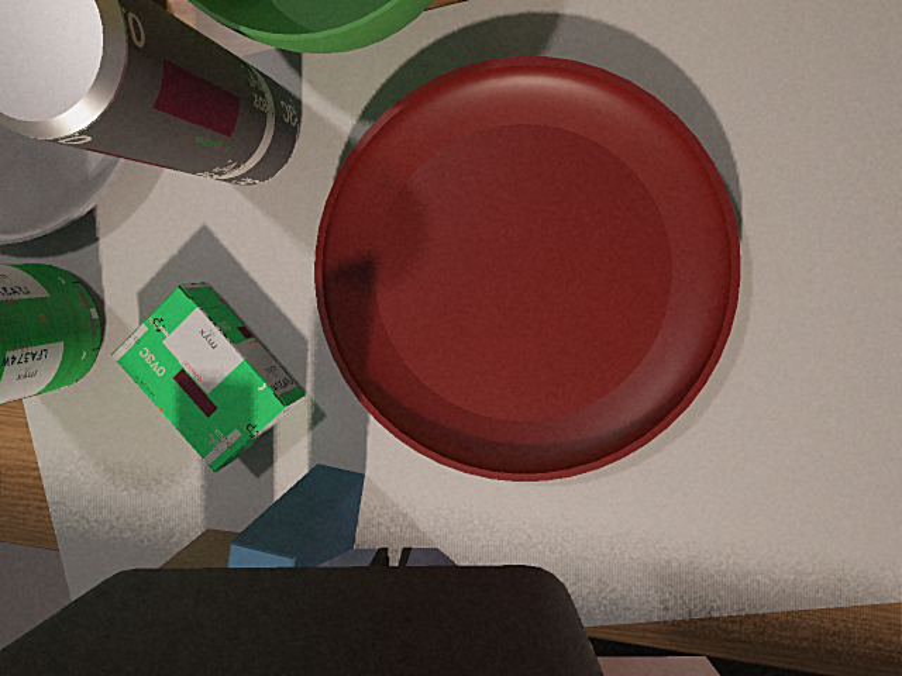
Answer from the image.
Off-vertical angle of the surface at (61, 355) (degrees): 0
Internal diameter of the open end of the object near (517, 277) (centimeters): 17.9
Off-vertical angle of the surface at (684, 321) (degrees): 70
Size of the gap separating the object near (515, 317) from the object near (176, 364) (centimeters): 2.8
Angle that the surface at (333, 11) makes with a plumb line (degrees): 90
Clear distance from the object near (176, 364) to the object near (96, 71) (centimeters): 5.1
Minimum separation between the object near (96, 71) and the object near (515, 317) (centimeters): 2.8
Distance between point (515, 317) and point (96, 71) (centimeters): 18.7
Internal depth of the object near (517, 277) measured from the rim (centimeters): 1.3
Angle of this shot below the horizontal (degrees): 79
